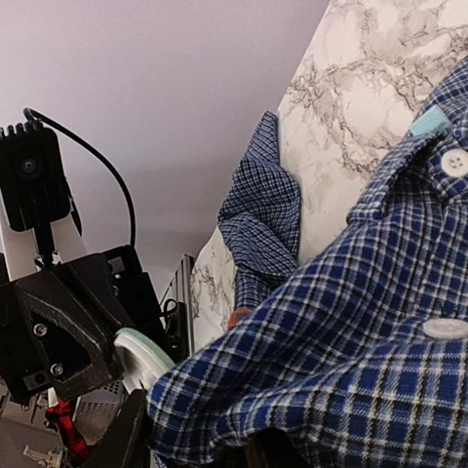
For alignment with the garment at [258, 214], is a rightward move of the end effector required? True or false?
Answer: true
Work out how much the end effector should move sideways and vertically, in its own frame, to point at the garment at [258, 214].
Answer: right 0.076 m, down 0.045 m
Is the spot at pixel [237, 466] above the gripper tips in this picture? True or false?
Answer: false
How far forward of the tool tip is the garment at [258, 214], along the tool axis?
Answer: around 0.253 m
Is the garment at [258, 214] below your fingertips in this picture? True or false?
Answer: false
